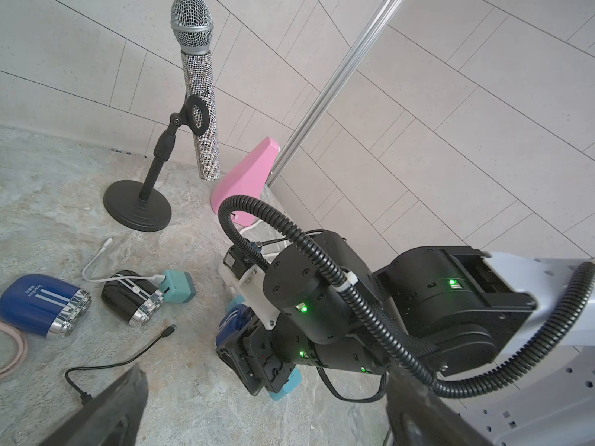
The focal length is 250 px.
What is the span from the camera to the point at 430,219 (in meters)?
0.758

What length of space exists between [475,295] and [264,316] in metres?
0.182

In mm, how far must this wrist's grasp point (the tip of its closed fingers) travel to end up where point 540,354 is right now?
184

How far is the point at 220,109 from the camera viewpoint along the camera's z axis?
0.656 meters

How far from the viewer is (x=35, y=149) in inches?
14.46

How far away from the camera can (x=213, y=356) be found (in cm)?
34.4

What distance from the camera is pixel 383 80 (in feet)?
2.705

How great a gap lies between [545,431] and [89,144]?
0.830m

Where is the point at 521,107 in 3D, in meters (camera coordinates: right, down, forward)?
(0.504, -0.246, 0.653)

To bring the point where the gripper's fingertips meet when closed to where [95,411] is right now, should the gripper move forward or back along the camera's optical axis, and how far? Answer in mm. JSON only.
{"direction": "back", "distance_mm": 32}

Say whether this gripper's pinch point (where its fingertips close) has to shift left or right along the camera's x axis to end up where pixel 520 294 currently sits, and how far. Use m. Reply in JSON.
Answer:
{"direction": "right", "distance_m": 0.163}

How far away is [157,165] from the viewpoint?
0.397m

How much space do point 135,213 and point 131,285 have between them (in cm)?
14.9

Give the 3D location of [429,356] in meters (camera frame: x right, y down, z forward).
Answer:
(0.089, 0.086, 0.180)

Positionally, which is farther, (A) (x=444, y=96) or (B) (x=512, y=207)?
(A) (x=444, y=96)

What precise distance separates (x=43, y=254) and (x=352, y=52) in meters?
0.924

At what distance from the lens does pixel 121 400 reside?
0.069m

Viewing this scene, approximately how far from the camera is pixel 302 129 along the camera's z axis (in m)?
0.948

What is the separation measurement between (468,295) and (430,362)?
5.1cm

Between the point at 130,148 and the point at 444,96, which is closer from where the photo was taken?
the point at 130,148

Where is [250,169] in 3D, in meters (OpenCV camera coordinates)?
(-0.112, -0.114, 0.573)

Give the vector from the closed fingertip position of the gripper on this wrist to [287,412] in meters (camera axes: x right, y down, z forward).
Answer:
(-0.004, 0.215, 0.277)

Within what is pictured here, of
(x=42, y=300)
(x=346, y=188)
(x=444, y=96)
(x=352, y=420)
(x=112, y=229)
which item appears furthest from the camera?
(x=346, y=188)

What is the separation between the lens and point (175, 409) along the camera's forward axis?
27.0 cm

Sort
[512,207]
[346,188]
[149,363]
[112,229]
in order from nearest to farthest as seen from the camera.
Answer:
1. [149,363]
2. [112,229]
3. [512,207]
4. [346,188]

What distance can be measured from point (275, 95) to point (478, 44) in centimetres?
51.9
